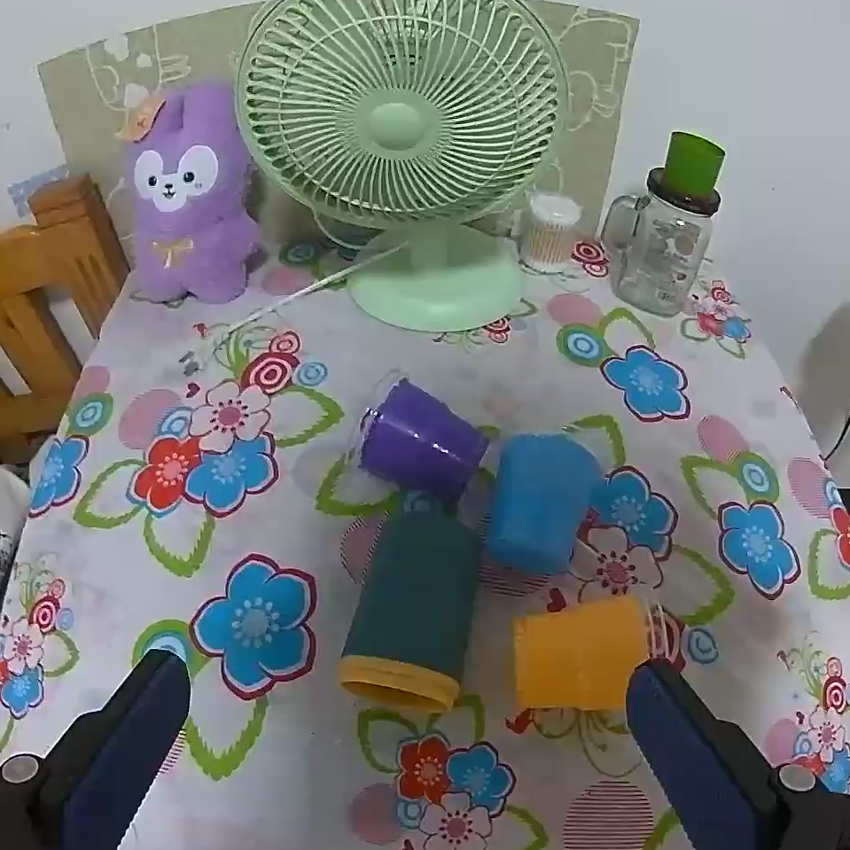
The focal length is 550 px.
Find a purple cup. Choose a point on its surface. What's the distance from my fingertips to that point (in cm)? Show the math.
Where the fingertips would meet: pixel (403, 642), depth ≈ 13.1 cm
Purple cup: pixel (421, 444), depth ≈ 34.7 cm
Forward = object depth - fingertip depth = 34.7 - 13.1 = 21.6 cm
Right of the fingertips ≈ 1.1 cm
Down from the fingertips ≈ -7.0 cm
Straight-line distance = √(forward² + right² + down²) = √(21.6² + 1.1² + (-7.0)²) = 22.7 cm
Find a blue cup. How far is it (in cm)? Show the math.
Position in the image: (549, 476)
Edges: (495, 486), (583, 518)
Size in pixels = √((583 - 495)² + (518 - 486)²) = 94 px
Physical size ≈ 5.9 cm
Depth = focal length · physical size / size in pixels = 550 · 5.9 / 94 = 34.5 cm
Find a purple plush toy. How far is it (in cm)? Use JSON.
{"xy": [189, 164], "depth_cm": 41.1}
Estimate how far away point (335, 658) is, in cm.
33.2
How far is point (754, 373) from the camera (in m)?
0.46
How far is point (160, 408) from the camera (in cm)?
44.4
